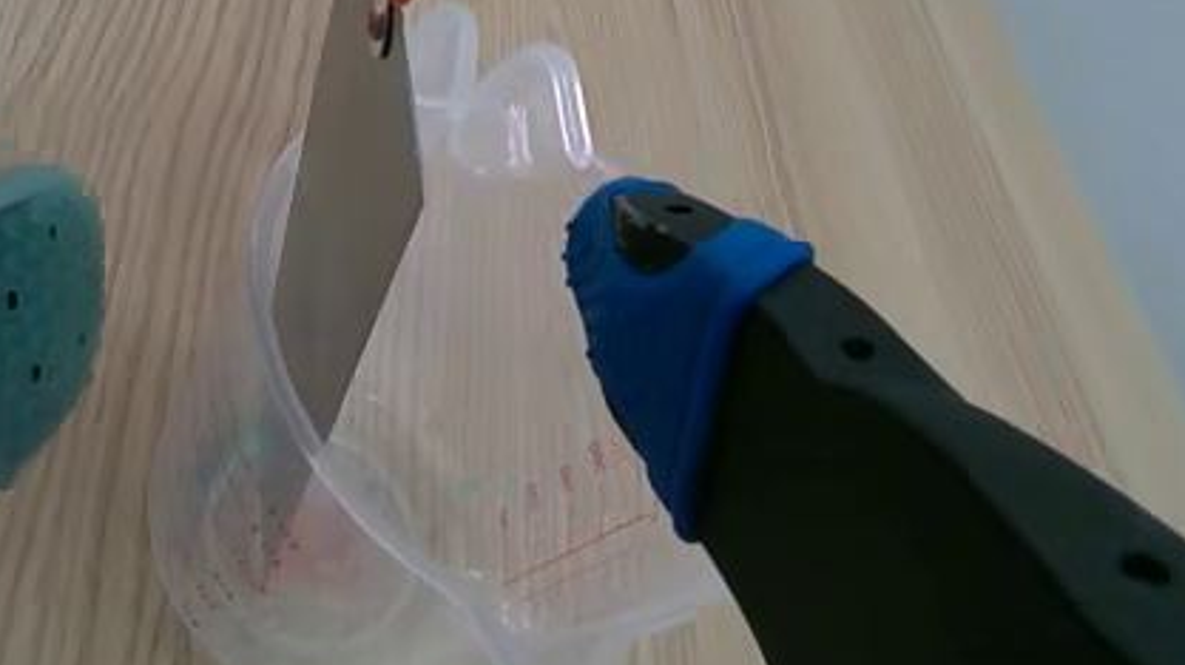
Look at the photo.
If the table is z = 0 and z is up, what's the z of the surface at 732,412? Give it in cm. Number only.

13.7

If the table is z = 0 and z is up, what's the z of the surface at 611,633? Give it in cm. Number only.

8.8

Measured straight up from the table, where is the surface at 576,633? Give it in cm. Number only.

8.7

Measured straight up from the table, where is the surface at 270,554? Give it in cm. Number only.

0.0

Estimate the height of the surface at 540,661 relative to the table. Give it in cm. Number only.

8.7

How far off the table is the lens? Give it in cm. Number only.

20.8

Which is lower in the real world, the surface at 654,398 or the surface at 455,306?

surface at 455,306

